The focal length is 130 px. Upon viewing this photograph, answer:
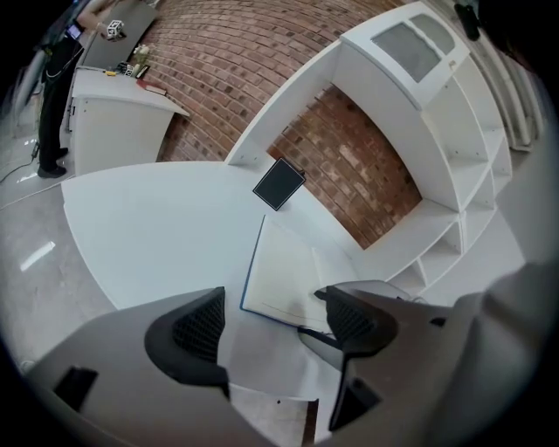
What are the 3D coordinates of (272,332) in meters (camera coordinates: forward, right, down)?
(0.125, -0.008, 0.123)

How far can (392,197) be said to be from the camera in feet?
1.857

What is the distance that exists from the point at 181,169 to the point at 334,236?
0.643 metres

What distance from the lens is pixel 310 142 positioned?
0.553 m

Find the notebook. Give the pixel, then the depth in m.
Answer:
(284,271), 0.213 m

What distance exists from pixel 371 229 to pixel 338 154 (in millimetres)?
447

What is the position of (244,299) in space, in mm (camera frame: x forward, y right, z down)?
(133, -38, 85)

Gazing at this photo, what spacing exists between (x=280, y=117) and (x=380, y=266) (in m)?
0.706

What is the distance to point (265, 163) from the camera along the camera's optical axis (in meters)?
0.551

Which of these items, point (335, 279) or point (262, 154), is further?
point (262, 154)

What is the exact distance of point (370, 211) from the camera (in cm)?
62.1

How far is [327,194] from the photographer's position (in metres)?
0.634

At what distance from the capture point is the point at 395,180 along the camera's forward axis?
529mm

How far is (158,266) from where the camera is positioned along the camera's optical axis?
0.094 m

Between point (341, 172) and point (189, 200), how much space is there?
24.96 inches

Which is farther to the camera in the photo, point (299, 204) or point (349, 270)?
point (299, 204)

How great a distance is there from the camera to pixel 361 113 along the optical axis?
445 millimetres

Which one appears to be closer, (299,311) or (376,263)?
(299,311)
